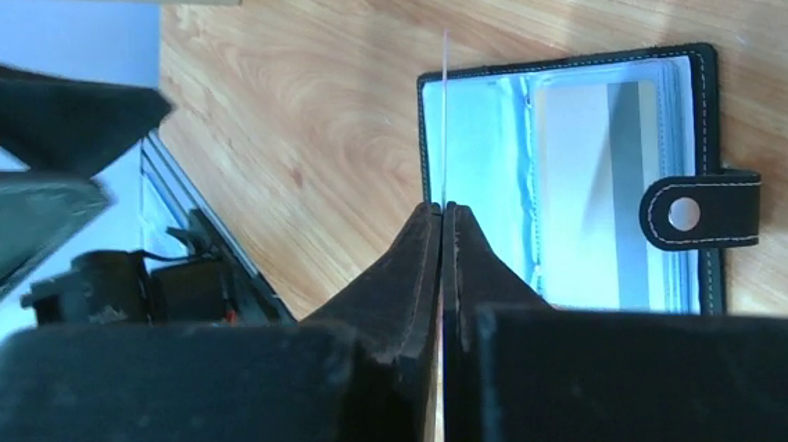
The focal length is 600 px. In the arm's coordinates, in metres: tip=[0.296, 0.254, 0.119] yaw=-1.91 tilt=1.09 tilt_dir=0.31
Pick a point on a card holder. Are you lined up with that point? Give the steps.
Card holder: at (579, 148)
Spot straight below the gripper: (632, 178)
Error right in the image ≈ -0.023 m
Error up in the image ≈ 0.009 m
Image right, in the arm's axes = (cos(yaw), sin(yaw)) = (cos(-1.91), sin(-1.91)) = (-0.333, -0.943)
Image up, in the arm's axes = (-sin(yaw), cos(yaw)) = (0.943, -0.333)
Move = error right × image right + error up × image up = -0.023 × (-0.333, -0.943) + 0.009 × (0.943, -0.333) = (0.016, 0.019) m
Target = tip + move = (0.296, 0.254) + (0.016, 0.019) = (0.312, 0.273) m
Length of the move = √(0.016² + 0.019²) = 0.025 m
Lined up (within 0.02 m)? 0.025 ≥ 0.02, so no
